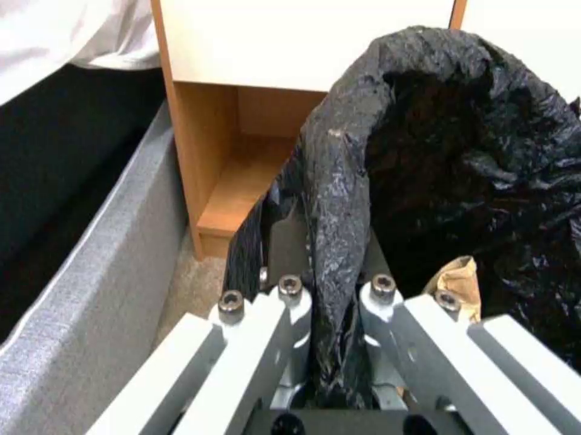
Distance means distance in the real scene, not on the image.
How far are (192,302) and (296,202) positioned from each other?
1.468 ft

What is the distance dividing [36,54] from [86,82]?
0.514 ft

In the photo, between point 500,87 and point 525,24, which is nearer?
point 500,87

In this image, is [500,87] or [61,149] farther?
[61,149]

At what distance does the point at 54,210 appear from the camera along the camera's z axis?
0.328 meters

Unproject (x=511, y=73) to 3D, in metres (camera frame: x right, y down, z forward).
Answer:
(0.121, -0.059, 0.160)

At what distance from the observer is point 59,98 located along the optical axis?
1.077ft

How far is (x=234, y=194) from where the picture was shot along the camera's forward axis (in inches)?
24.41

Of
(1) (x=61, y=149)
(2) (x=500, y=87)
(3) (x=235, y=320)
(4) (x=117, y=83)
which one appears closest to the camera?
(3) (x=235, y=320)

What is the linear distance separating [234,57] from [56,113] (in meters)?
0.208

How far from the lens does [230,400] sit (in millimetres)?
63

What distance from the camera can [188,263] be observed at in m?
0.584

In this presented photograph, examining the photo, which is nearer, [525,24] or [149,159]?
[525,24]

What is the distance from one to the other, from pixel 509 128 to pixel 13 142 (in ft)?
1.332

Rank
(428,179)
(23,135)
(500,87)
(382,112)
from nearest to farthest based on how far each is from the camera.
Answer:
(382,112), (500,87), (428,179), (23,135)

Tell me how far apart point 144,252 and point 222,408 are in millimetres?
418

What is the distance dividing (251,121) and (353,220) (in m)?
0.697

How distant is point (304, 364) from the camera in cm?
9.9

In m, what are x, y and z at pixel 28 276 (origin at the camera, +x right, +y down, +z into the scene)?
(-0.264, 0.044, 0.297)

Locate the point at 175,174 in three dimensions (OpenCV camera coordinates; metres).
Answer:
(-0.206, -0.059, 0.536)

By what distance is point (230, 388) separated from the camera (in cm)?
6.6

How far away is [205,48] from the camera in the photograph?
38.4cm

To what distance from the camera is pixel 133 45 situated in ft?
1.346
